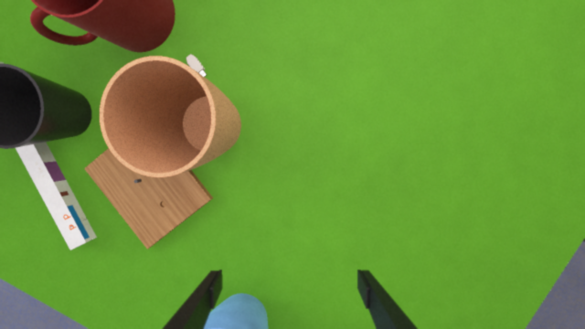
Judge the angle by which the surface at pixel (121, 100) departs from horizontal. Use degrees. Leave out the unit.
88
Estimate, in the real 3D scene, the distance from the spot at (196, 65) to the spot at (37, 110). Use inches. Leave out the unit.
8.0
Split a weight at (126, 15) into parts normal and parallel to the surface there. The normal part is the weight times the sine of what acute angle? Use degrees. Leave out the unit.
0
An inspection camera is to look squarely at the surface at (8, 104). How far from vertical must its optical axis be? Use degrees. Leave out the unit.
81
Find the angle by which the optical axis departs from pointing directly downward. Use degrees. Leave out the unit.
6
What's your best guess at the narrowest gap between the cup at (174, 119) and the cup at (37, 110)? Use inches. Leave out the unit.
3.7
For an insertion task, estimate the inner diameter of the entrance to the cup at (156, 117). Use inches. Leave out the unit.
3.6
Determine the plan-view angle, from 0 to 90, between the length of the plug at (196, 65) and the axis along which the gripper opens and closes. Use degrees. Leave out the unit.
54
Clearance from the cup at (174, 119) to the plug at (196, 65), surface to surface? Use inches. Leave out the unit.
0.7
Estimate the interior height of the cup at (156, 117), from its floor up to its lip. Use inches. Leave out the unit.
5.2
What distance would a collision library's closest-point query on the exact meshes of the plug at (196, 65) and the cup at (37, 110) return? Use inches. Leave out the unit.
5.3
